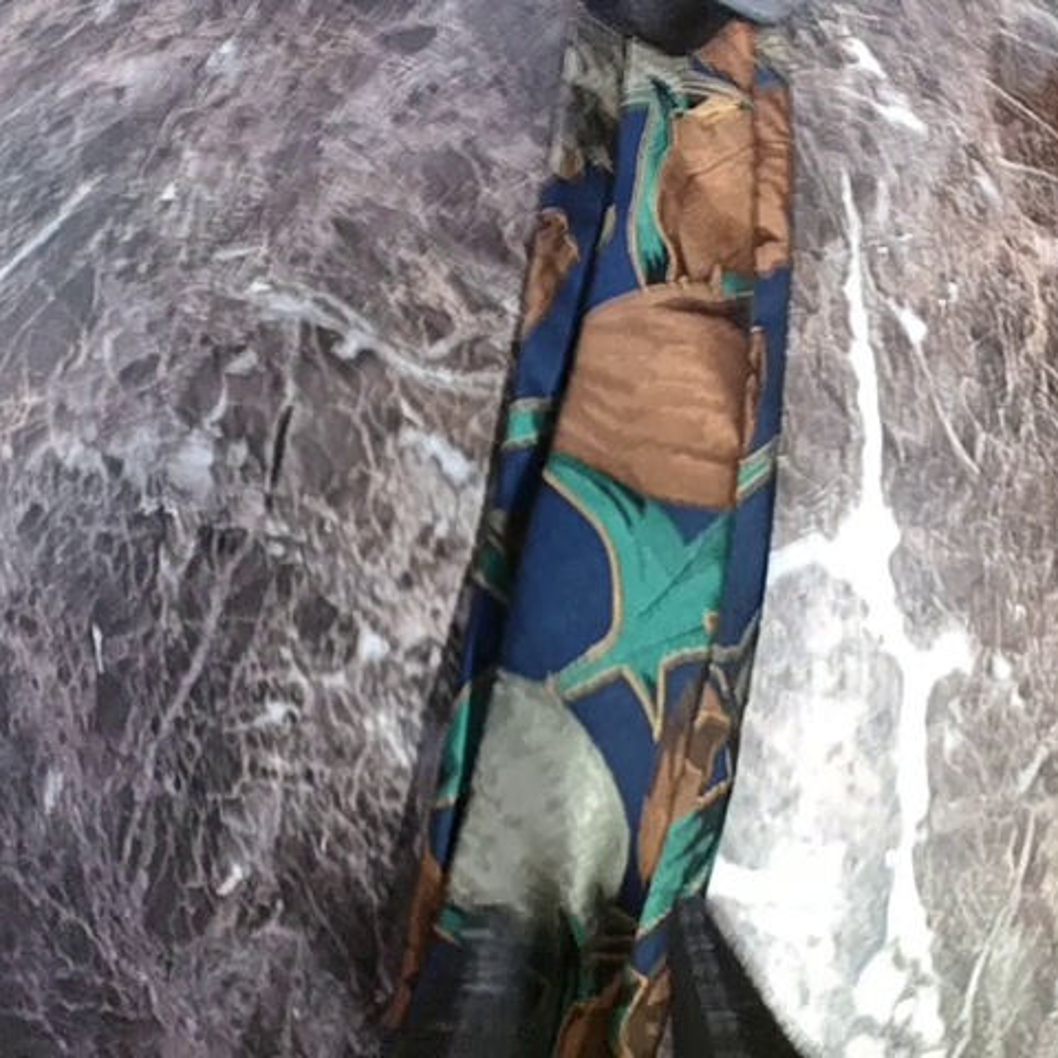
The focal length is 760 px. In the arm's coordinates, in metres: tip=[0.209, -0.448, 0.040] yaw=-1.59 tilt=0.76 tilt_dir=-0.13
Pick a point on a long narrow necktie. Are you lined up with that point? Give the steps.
Long narrow necktie: pixel (583, 792)
Spot straight below the gripper: (587, 920)
Offset right in the picture ≈ 0.000 m
Offset up in the picture ≈ 0.020 m
Picture right, in the arm's axes = (cos(yaw), sin(yaw)) = (cos(-1.59), sin(-1.59)) = (-0.019, -1.000)
Picture up, in the arm's axes = (-sin(yaw), cos(yaw)) = (1.000, -0.019)
Move = offset right × picture right + offset up × picture up = 0.000 × (-0.019, -1.000) + 0.020 × (1.000, -0.019) = (0.020, 0.000) m
Goal = tip + move = (0.209, -0.448) + (0.020, 0.000) = (0.229, -0.448) m
Distance to move = √(0.020² + 0.000²) = 0.02000 m
Lined up (within 0.02 m)? 0.02000 ≥ 0.02, so no
